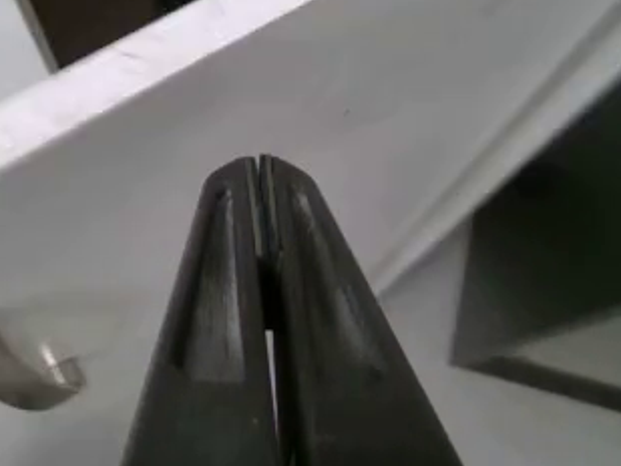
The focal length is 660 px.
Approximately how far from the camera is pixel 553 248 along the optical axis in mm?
730

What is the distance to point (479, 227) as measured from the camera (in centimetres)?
97.9

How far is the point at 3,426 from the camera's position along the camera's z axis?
904 millimetres

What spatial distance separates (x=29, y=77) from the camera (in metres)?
0.452

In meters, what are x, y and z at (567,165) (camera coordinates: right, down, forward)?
(0.263, -0.071, 0.729)

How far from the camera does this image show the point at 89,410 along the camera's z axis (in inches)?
36.18

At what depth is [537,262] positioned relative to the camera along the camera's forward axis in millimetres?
764

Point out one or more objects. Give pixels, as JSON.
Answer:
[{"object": "door handle", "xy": [7, 356]}]

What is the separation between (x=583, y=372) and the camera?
81.3cm

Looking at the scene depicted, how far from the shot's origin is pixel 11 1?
35.8 cm
